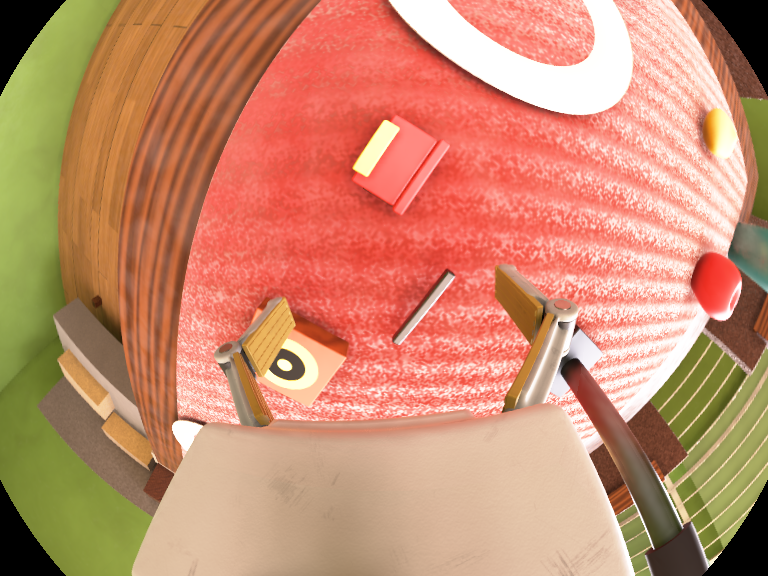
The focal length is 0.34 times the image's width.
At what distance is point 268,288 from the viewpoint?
0.217 meters

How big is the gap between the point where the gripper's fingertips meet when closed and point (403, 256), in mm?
45

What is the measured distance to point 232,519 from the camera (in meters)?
0.029

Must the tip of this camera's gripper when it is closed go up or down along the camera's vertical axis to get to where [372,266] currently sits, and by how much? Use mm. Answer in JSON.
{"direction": "up", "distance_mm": 23}

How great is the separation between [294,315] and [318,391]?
8.2cm

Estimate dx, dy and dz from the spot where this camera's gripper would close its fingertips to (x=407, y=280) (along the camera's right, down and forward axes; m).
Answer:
(0.016, -0.012, 0.039)

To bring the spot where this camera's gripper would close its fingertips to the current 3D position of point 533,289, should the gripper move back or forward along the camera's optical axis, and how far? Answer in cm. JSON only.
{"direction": "back", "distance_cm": 5.2}

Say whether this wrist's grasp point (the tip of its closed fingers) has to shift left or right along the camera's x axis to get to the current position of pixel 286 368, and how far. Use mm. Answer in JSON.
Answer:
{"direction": "left", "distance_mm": 97}

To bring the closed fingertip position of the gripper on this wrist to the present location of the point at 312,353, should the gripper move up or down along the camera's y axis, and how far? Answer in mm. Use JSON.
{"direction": "down", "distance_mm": 52}

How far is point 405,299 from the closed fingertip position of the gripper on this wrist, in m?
0.049

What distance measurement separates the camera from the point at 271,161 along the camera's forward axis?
0.562 feet

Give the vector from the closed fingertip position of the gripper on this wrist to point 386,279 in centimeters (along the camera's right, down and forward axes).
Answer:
(-0.1, -1.3, 3.9)

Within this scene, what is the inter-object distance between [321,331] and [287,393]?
85 mm

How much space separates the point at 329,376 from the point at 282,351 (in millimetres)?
50

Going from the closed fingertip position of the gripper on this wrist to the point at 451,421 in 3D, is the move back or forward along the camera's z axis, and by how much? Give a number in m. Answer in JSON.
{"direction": "back", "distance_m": 0.121}

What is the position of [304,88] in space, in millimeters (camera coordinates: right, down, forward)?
(-60, -150, 147)

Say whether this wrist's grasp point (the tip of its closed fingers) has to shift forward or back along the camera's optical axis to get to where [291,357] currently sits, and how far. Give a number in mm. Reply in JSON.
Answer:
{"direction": "forward", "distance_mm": 49}

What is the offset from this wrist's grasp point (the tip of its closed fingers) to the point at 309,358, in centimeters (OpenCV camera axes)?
(-7.1, 5.8, 4.9)

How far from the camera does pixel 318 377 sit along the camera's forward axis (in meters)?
0.231

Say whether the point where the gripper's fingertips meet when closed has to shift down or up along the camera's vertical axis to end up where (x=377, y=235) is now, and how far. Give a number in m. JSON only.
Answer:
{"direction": "up", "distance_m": 0.046}
